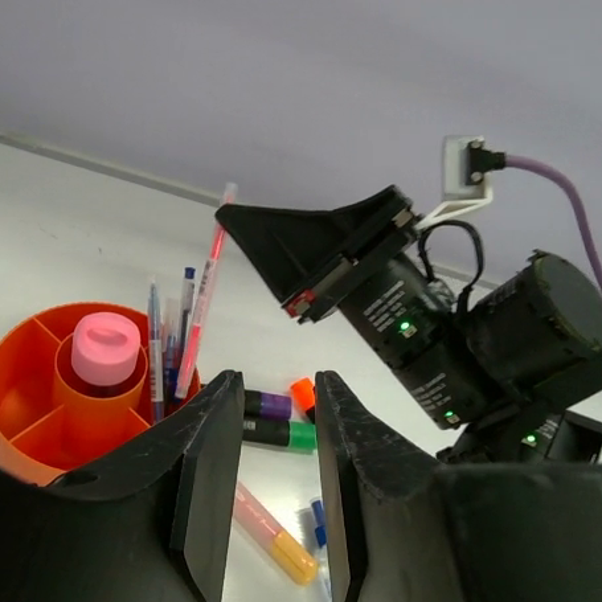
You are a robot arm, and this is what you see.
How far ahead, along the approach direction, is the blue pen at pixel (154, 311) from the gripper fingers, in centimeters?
18 centimeters
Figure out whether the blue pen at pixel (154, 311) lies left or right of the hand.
Left
